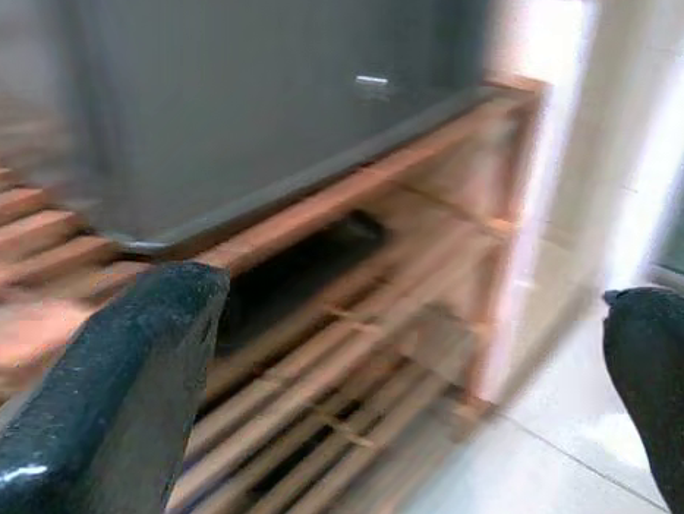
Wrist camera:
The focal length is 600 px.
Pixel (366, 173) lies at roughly 467 mm from the camera.
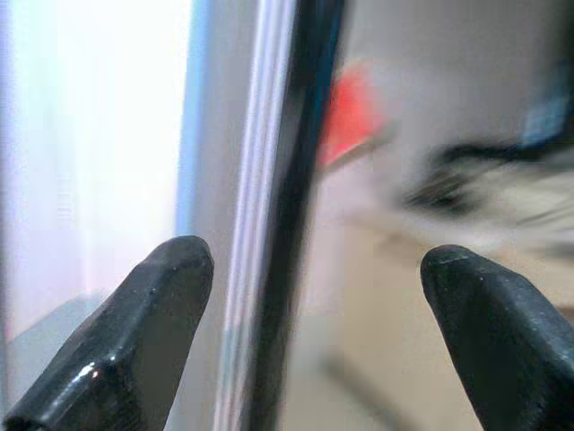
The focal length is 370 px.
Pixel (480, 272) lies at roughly 76 mm from the camera.
